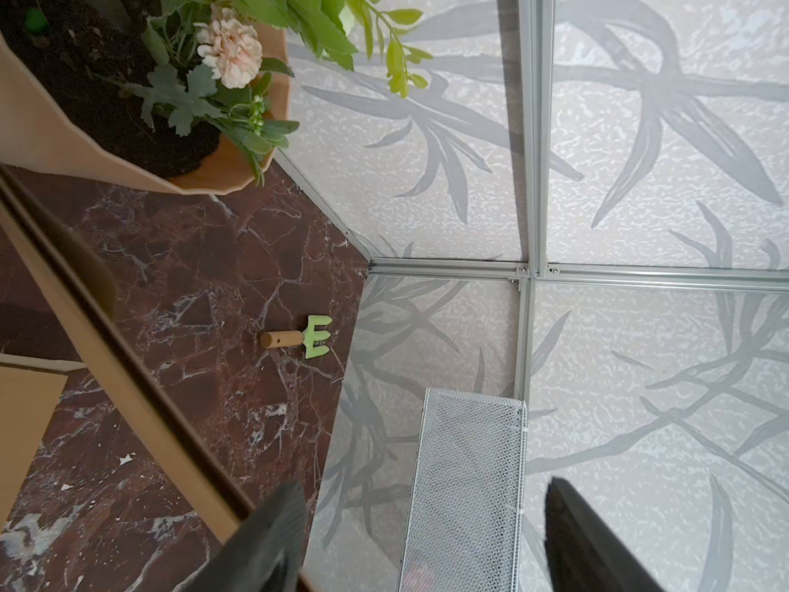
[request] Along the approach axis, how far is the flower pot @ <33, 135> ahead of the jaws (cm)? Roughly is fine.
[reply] about 14 cm
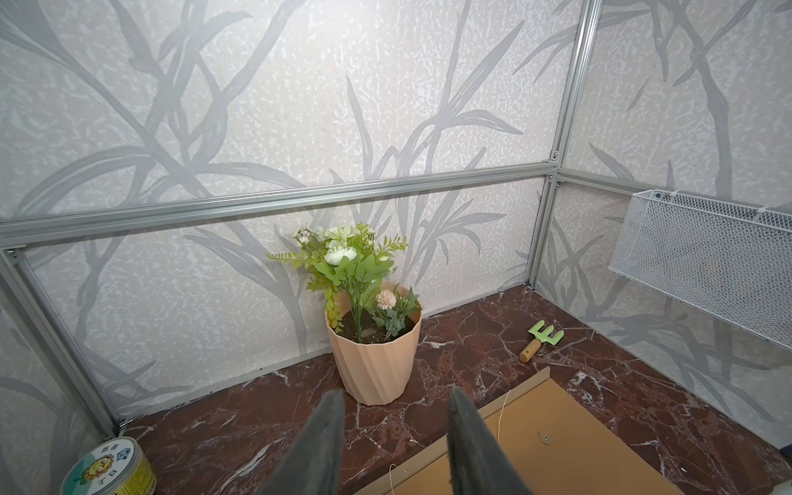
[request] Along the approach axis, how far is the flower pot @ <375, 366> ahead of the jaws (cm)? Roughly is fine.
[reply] about 30 cm
